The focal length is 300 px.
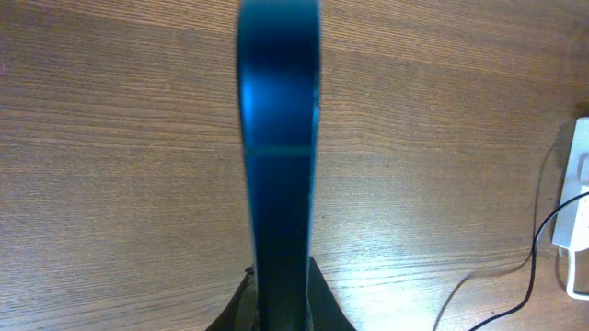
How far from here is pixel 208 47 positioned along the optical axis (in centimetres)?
26.8

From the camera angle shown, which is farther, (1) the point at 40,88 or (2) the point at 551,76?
(2) the point at 551,76

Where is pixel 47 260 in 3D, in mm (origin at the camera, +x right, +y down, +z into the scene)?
(-210, 80, 250)

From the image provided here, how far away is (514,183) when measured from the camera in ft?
1.415

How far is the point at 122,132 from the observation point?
256mm

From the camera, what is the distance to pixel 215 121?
0.918ft

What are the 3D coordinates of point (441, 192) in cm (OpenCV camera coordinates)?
(18.9, 3.5, 38.6)

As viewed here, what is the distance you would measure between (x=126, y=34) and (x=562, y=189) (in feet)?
2.051

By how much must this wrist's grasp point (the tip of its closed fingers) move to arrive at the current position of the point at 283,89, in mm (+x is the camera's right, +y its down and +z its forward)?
(-1, -45, -52)

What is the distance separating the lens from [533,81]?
41.3 cm

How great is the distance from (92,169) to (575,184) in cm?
63.4

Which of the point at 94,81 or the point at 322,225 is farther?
the point at 322,225

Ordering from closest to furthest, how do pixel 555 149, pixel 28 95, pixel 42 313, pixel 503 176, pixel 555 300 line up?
1. pixel 28 95
2. pixel 42 313
3. pixel 503 176
4. pixel 555 149
5. pixel 555 300

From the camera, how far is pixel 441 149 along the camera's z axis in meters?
0.375

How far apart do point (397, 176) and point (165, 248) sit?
0.265 m

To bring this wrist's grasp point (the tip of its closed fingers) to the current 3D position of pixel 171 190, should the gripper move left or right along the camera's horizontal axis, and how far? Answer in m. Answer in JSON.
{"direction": "left", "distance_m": 0.113}

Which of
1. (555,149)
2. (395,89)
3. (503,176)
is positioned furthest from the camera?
(555,149)

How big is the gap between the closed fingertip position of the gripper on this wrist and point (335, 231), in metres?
0.253

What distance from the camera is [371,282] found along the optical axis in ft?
1.209

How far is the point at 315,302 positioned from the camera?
2.50 inches

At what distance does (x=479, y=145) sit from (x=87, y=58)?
44.6 centimetres

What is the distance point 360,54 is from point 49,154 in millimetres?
301

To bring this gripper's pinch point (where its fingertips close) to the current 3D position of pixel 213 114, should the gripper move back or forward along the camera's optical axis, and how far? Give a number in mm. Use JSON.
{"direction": "forward", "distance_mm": 183}

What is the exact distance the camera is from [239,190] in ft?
0.975

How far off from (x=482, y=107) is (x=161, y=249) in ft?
1.370

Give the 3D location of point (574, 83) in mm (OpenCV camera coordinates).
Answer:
(418, -124, 443)

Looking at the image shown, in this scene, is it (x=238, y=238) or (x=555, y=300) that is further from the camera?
(x=555, y=300)
